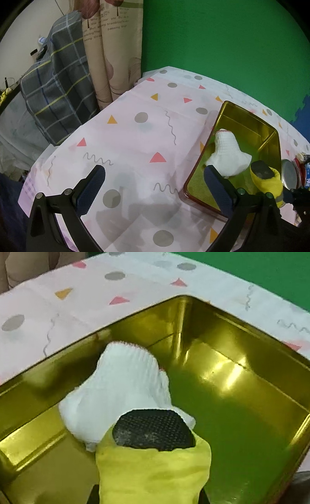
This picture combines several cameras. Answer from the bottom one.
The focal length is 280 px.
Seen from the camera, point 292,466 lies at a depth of 6 inches.
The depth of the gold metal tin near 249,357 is 10 inches.
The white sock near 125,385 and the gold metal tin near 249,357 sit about 5 inches from each other.
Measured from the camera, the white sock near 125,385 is 8 inches away.
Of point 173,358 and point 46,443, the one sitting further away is point 173,358.
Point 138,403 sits 7 inches from the camera.
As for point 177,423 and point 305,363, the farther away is point 305,363.
